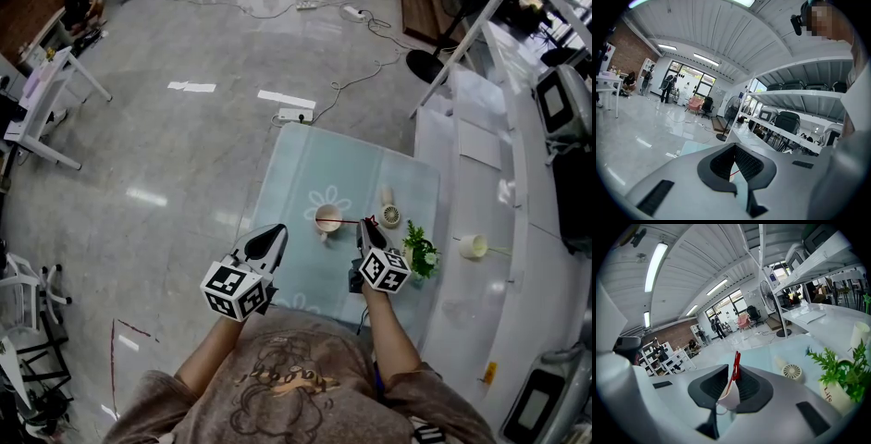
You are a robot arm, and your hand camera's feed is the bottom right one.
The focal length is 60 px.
Q: Check which of the surface at (710, 345) and the surface at (693, 322) is farther from the camera.
A: surface at (693, 322)
Q: Check which of the surface at (721, 349) and the surface at (708, 312) is farther from the camera.
A: surface at (708, 312)
Q: Check which of the surface at (771, 337) and the surface at (732, 307) is farther from the camera.
A: surface at (732, 307)
